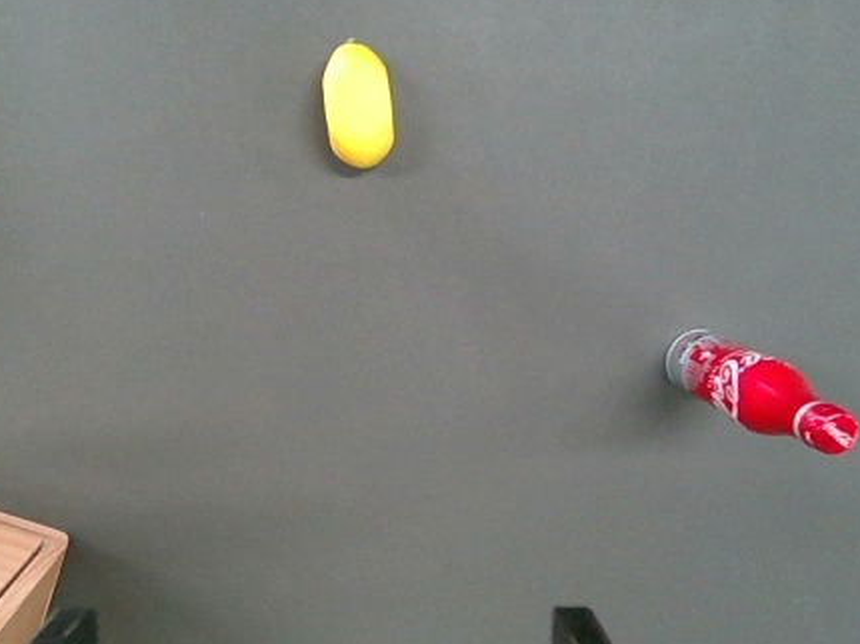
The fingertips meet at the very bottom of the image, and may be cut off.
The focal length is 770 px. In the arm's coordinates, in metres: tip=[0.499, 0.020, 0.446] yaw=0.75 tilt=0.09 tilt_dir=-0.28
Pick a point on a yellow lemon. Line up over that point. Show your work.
Yellow lemon: pixel (359, 103)
Where the gripper would land: (327, 307)
Gap right in the image ≈ 0.026 m
Gap up in the image ≈ 0.145 m
Image right, in the arm's axes = (cos(yaw), sin(yaw)) = (cos(0.75), sin(0.75)) = (0.732, 0.682)
Image up, in the arm's axes = (-sin(yaw), cos(yaw)) = (-0.682, 0.732)
Move = gap right × image right + gap up × image up = 0.026 × (0.732, 0.682) + 0.145 × (-0.682, 0.732) = (-0.080, 0.124) m
Target = tip + move = (0.499, 0.020) + (-0.080, 0.124) = (0.419, 0.144) m
Distance to move = √((-0.080)² + 0.124²) = 0.148 m
Already lined up (within 0.02 m)? 0.148 ≥ 0.02, so no
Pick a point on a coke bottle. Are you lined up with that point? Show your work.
Coke bottle: pixel (765, 395)
Where the gripper would land: (327, 307)
Gap right in the image ≈ 0.280 m
Gap up in the image ≈ -0.045 m
Image right, in the arm's axes = (cos(yaw), sin(yaw)) = (cos(0.75), sin(0.75)) = (0.732, 0.682)
Image up, in the arm's axes = (-sin(yaw), cos(yaw)) = (-0.682, 0.732)
Move = gap right × image right + gap up × image up = 0.280 × (0.732, 0.682) + (-0.045) × (-0.682, 0.732) = (0.236, 0.158) m
Target = tip + move = (0.499, 0.020) + (0.236, 0.158) = (0.735, 0.178) m
Distance to move = √(0.236² + 0.158²) = 0.284 m
Lined up (within 0.02 m)? 0.284 ≥ 0.02, so no
